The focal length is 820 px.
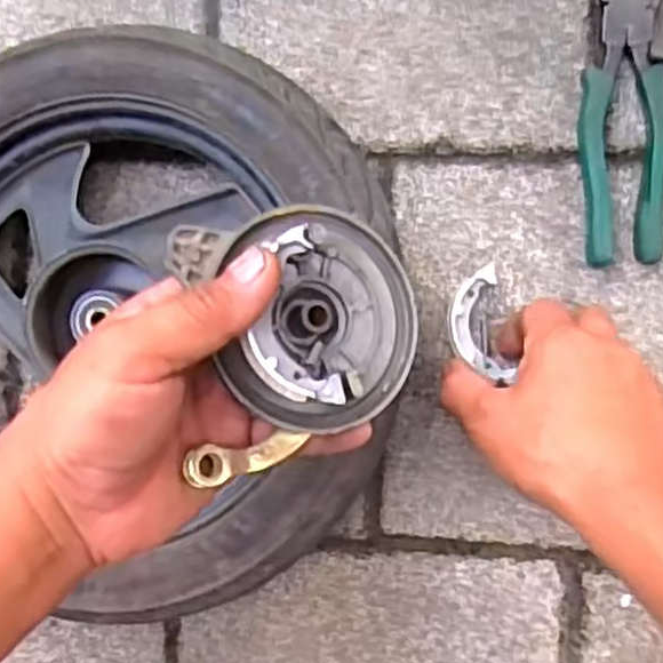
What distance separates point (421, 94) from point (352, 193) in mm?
108

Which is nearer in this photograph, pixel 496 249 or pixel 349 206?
pixel 349 206

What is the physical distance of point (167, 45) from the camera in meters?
0.459

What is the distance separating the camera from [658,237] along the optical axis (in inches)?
19.12

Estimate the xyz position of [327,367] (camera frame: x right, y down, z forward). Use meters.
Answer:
(-0.002, 0.016, 0.366)

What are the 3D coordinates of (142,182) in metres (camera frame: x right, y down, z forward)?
(-0.127, -0.100, 0.541)

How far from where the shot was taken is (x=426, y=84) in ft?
1.698

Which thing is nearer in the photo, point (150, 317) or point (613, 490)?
point (150, 317)

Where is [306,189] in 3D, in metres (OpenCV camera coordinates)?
(-0.014, -0.080, 0.458)

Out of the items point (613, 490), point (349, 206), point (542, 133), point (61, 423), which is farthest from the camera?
point (542, 133)

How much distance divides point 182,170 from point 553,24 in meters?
0.254

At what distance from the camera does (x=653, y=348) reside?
1.656 ft

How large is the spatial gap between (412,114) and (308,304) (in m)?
0.212

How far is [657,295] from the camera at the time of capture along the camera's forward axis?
502 mm

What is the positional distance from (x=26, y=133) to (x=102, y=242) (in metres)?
0.082

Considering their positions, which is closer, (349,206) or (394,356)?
(394,356)

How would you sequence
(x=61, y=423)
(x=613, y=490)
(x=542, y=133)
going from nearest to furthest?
(x=61, y=423) → (x=613, y=490) → (x=542, y=133)

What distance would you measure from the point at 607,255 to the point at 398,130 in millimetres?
150

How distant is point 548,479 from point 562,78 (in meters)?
0.259

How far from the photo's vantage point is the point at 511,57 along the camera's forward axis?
0.512 metres

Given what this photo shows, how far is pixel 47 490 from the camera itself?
0.983 feet

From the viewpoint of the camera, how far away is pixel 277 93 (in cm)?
45.5

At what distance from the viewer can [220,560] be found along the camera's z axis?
1.520 feet
